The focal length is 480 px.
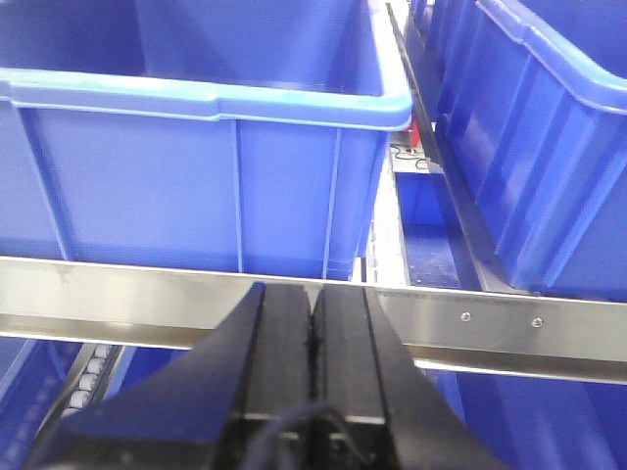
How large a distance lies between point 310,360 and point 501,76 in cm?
38.7

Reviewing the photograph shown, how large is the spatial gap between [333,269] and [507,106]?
0.618ft

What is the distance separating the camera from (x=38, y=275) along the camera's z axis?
0.397 m

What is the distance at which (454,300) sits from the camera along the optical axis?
0.386 metres

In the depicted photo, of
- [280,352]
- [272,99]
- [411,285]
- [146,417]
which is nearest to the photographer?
[146,417]

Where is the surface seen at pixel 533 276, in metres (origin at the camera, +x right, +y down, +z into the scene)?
(0.163, 0.045, 0.343)

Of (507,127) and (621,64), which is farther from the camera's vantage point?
(621,64)

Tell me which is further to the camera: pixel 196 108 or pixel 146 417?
pixel 196 108

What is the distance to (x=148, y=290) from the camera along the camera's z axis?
39.2 centimetres

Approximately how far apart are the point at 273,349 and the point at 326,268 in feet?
0.927

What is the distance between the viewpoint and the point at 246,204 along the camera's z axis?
32.5 centimetres

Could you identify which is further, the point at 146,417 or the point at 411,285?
the point at 411,285

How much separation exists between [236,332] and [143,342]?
0.361 metres

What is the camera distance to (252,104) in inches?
12.90

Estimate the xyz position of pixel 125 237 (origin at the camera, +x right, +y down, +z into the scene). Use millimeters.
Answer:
(-128, 18, 353)

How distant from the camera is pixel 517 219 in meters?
0.336

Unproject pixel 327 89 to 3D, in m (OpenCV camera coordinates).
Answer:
(0.034, -0.164, 0.640)

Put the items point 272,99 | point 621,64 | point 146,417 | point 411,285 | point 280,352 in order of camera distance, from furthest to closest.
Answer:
point 621,64 > point 411,285 > point 272,99 > point 280,352 > point 146,417

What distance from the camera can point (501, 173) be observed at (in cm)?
37.1

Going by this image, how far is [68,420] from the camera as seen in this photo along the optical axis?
0.062m

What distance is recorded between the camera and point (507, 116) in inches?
15.06

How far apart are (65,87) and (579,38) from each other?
0.638m

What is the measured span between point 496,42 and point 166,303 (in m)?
0.368
